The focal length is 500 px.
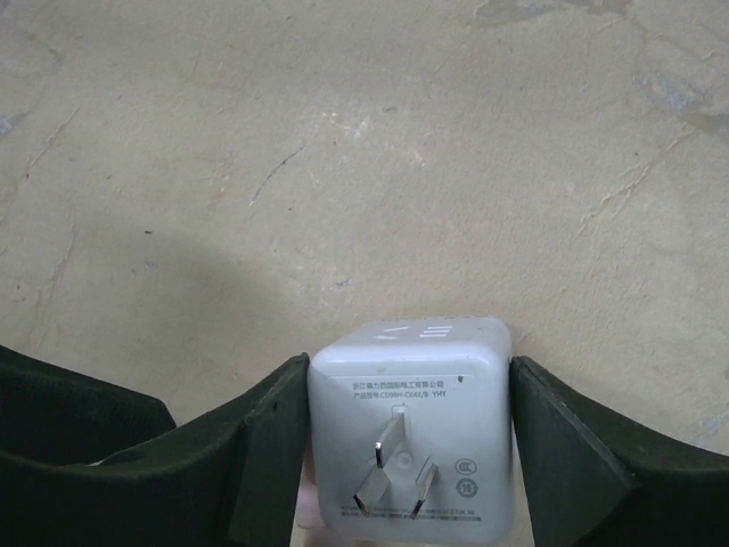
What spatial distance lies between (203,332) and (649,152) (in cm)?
20.0

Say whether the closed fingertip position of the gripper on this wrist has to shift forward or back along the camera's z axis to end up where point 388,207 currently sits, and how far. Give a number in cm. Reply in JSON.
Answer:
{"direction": "forward", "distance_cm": 6.1}

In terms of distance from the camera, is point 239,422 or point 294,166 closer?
point 239,422

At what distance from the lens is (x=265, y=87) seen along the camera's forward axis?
0.229m

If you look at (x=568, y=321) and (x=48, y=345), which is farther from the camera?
(x=48, y=345)

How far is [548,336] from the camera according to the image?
0.186 metres

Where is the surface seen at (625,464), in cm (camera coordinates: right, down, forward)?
(3.8, 2.8, 6.7)

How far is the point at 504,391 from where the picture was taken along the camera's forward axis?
12.3 cm

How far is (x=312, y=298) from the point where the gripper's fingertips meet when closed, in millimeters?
75

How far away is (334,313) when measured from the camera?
0.681 feet

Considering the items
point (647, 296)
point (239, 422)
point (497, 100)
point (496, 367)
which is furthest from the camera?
point (497, 100)

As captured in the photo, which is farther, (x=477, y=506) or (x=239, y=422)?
(x=477, y=506)

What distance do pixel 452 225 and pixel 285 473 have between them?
0.120m

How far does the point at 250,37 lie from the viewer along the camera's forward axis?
23.5 centimetres

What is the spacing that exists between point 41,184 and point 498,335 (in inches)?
8.89

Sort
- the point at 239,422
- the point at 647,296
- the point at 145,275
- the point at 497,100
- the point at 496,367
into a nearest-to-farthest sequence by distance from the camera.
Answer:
the point at 239,422 → the point at 496,367 → the point at 647,296 → the point at 497,100 → the point at 145,275

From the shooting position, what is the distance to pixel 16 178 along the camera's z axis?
25.2 centimetres

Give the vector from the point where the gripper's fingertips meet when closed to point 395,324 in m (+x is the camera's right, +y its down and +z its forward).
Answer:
(-0.003, -0.010, 0.028)

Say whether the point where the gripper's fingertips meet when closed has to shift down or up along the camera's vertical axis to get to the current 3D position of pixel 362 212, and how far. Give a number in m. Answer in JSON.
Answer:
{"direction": "up", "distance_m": 0.054}

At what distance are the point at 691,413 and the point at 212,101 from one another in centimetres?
24.0

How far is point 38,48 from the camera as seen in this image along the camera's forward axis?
26.0 cm

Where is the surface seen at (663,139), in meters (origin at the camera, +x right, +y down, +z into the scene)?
(0.120, -0.054, 0.186)

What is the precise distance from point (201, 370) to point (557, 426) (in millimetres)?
161

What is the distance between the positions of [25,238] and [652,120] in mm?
282

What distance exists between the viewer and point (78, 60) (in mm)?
254

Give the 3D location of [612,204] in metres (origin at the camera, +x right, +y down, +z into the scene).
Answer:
(0.099, -0.027, 0.187)

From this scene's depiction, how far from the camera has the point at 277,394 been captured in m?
0.114
